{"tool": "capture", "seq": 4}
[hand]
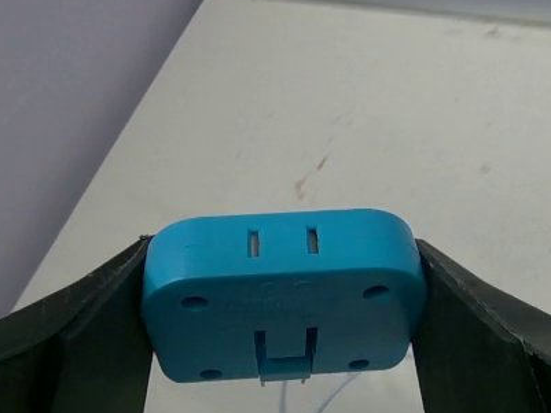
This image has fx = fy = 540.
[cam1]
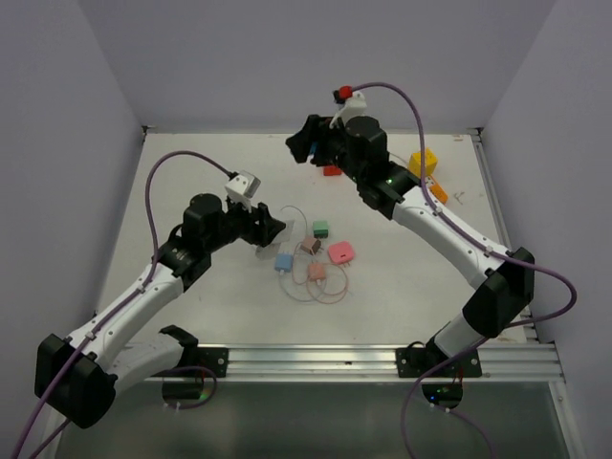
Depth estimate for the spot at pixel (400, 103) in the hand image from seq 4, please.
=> 547 mm
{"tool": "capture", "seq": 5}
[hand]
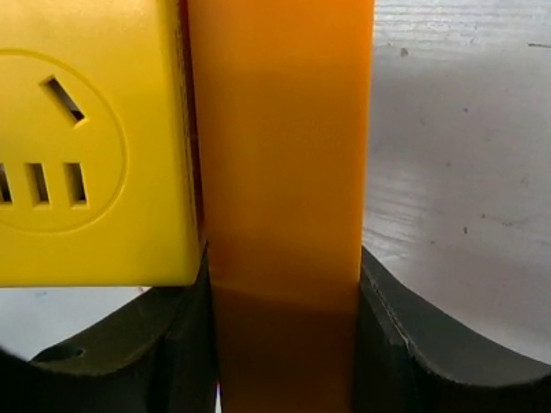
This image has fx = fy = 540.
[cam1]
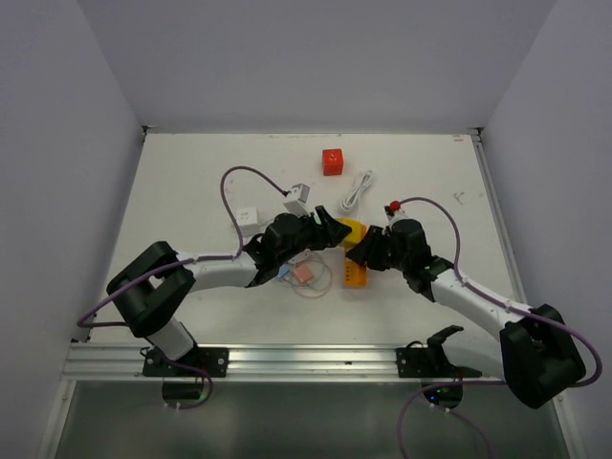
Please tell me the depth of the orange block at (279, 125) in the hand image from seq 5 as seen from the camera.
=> 95 mm
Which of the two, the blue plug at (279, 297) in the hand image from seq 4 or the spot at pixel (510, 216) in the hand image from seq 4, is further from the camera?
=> The spot at pixel (510, 216) in the hand image from seq 4
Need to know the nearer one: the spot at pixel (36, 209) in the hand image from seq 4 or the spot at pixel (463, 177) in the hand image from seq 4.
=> The spot at pixel (463, 177) in the hand image from seq 4
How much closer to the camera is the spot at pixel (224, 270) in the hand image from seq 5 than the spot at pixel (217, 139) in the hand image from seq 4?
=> 534 mm
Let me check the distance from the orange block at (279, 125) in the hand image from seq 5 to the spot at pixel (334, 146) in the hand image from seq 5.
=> 11 mm
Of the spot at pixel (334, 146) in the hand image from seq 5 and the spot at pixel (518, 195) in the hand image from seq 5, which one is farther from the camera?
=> The spot at pixel (518, 195) in the hand image from seq 5
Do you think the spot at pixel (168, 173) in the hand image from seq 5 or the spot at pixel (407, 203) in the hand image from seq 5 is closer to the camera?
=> The spot at pixel (168, 173) in the hand image from seq 5
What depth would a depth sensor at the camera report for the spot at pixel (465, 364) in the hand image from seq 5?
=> 68 mm
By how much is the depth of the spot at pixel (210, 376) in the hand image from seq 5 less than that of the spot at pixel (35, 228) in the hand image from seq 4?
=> 600 mm
